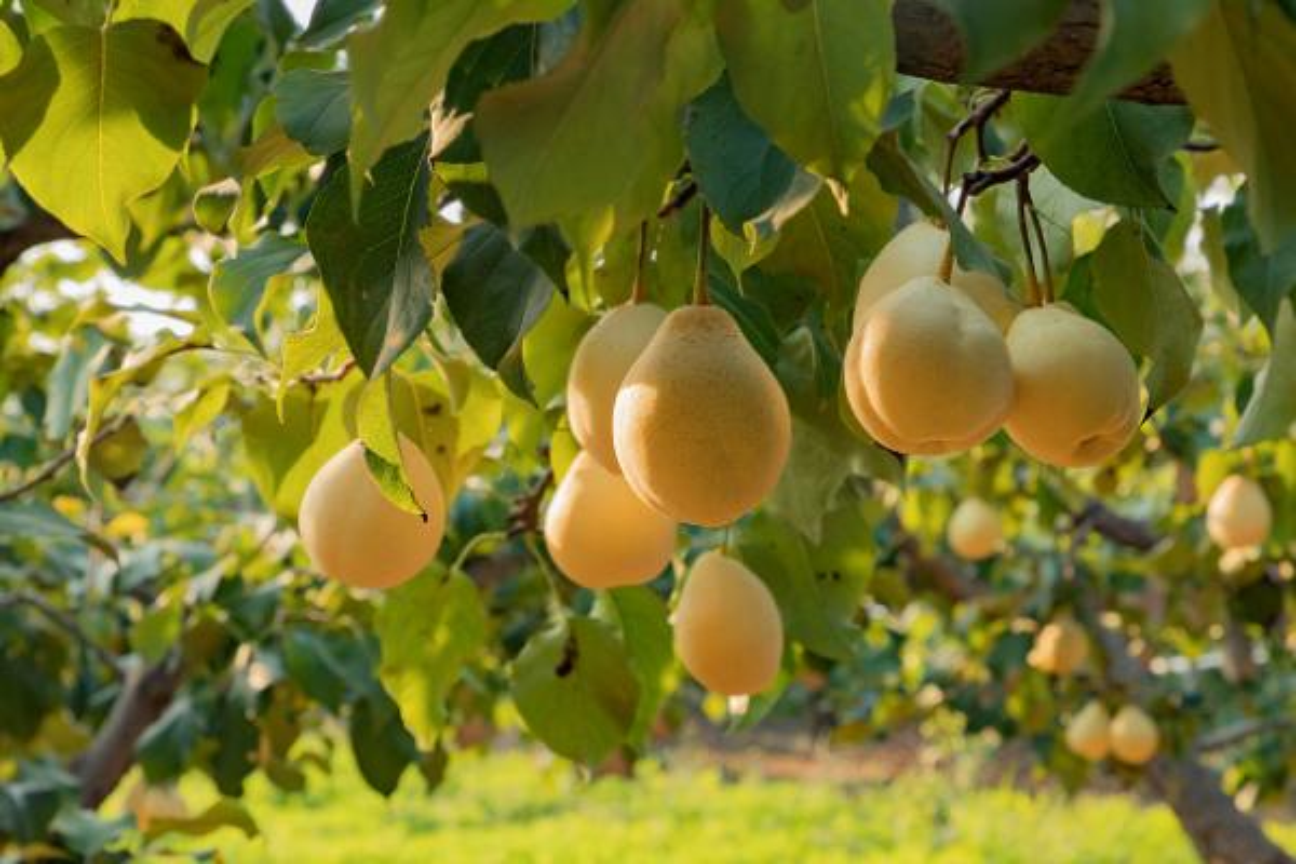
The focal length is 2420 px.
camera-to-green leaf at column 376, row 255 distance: 1.03 m
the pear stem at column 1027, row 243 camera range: 1.07 m
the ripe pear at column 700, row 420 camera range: 0.99 m
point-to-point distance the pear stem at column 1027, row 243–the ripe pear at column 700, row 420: 0.18 m
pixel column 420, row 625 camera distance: 1.55 m
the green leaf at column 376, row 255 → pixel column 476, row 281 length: 0.09 m
